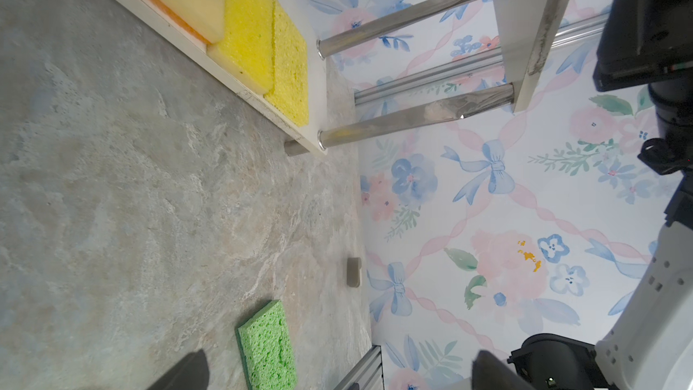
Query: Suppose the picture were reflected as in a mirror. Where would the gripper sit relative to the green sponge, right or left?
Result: left
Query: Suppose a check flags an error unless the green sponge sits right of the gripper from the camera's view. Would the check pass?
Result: no
